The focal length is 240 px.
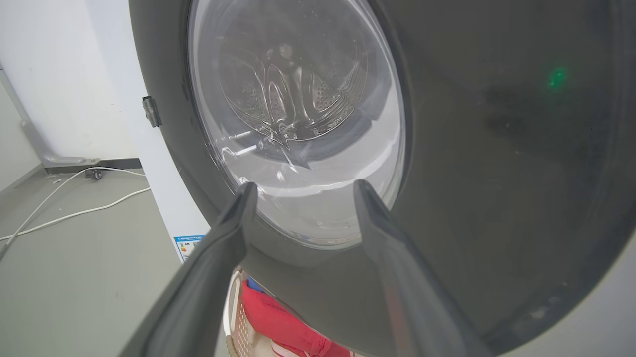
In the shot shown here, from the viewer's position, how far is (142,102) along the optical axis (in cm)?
37.2

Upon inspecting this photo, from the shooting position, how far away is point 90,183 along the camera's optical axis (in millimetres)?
961

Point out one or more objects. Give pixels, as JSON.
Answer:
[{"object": "glass window", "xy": [297, 124]}]

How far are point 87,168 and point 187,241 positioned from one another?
2.579ft

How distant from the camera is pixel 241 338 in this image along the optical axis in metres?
0.414

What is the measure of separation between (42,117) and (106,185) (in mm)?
335

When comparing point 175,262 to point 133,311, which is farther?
point 175,262

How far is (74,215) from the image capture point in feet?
2.648

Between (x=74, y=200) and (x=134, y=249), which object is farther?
(x=74, y=200)

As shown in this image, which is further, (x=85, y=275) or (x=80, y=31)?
(x=80, y=31)

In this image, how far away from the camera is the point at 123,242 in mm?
717

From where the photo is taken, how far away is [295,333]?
0.417 metres

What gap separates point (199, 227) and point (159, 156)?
185 millimetres

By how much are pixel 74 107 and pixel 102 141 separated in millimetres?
153

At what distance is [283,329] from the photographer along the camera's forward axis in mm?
424

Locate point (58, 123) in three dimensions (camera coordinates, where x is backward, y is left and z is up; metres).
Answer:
(-0.894, 0.991, 0.188)

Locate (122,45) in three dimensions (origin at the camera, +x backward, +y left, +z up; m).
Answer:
(-0.341, 0.280, 0.184)

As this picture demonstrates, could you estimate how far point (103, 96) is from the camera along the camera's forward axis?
34.78 inches
